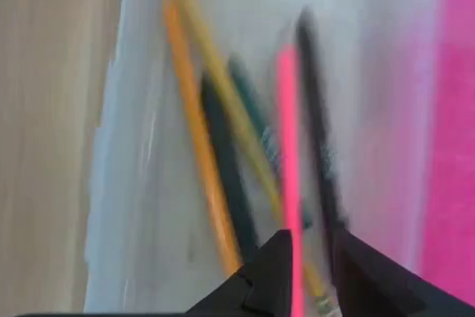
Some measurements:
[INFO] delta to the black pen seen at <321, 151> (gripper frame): Right: 0.9cm, up: 1.2cm, forward: 6.7cm.
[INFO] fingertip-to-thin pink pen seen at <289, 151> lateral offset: Left: 0.6cm.
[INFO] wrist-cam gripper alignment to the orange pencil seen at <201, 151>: Left: 4.7cm, up: 1.5cm.
